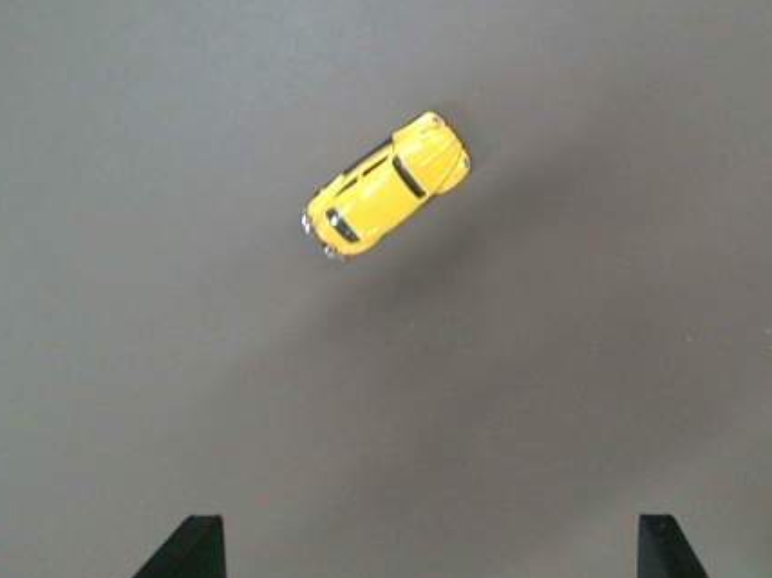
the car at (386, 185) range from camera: 42 centimetres
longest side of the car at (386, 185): 11 centimetres
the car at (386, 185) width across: 4 centimetres
